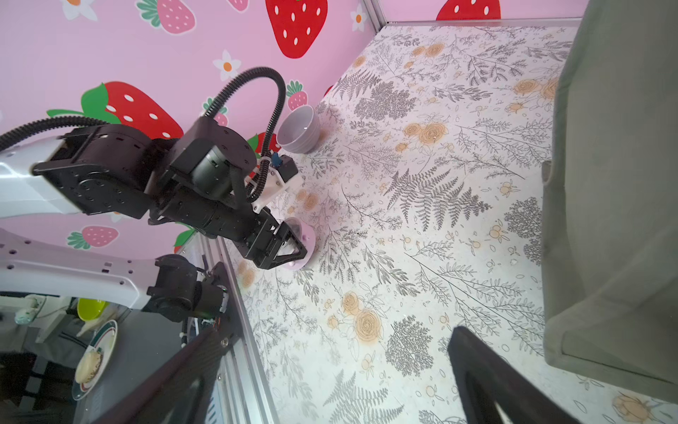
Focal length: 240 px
For this image, is the camera closer to the spot at pixel (274,236) or not, when compared with the spot at pixel (402,125)? Reply YES or NO.
YES

what depth is the spot at pixel (582,31) at
A rough figure will do. Don't use digits.
eighteen centimetres

Quick one: depth of the spot at pixel (449,319)? A rough figure will do. Don't use digits.
twenty-eight centimetres

What distance is the spot at pixel (56,254) from the camera at? A rough figure will do. Don't use digits.
thirty-three centimetres

